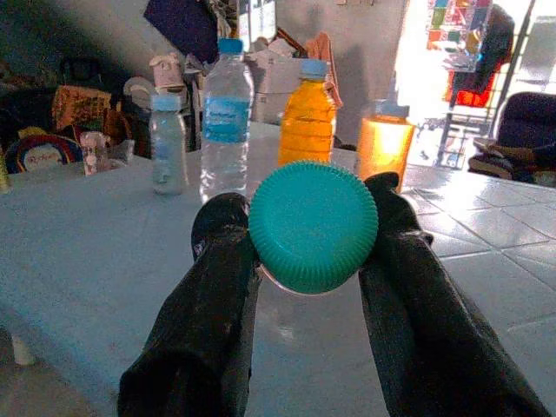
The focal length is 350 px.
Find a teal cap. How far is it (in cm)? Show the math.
Pixel: (314, 219)
Endpoints: (274, 173), (352, 275)
Apparent size = √((352 - 274)² + (275 - 173)²) = 128 px
Actual size ≈ 3.2 cm
Distance from the camera = focal length × actual size / apparent size = 350 × 3.2 / 128 = 8.8 cm
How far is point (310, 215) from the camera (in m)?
0.084
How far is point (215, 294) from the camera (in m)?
0.064
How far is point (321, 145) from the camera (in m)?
0.382
